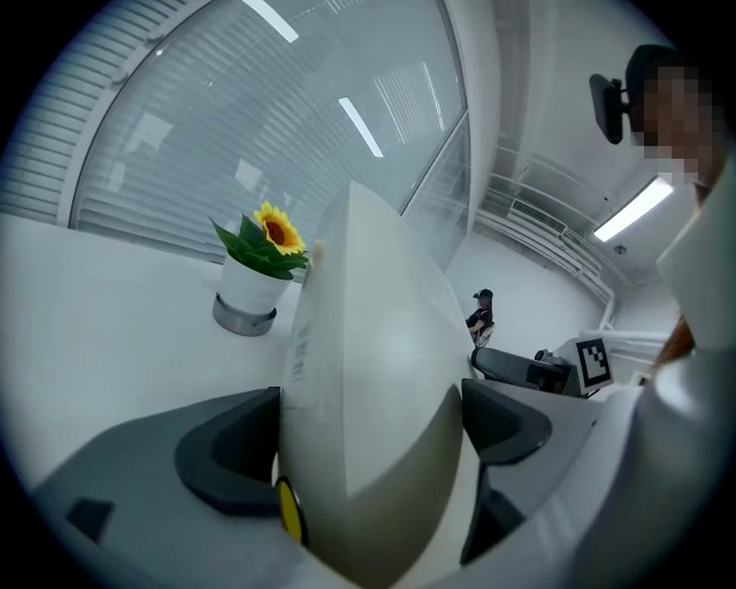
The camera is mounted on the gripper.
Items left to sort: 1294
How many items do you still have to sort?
1294 items
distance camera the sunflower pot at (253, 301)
8.1 inches
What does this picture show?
Your gripper is holding a large pale object above a white surface, with a potted flower beside it and people in the bright room beyond.
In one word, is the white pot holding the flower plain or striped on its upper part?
Plain
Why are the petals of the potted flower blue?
They aren't blue; the petals are yellow.
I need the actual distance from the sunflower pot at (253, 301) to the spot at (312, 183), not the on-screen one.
17.2 inches
